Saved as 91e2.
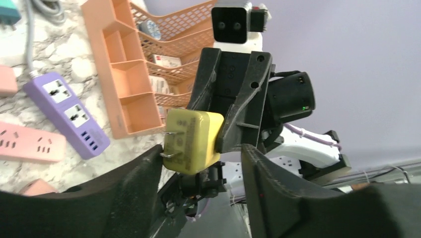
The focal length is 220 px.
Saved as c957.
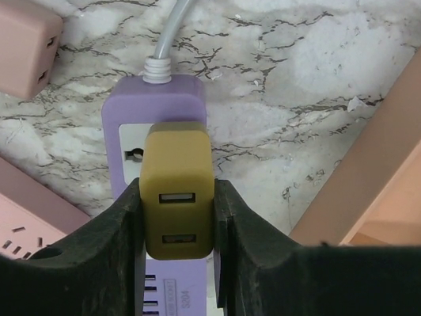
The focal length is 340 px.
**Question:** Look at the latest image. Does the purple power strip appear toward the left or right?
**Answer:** Left

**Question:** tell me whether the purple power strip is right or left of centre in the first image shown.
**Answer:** Left

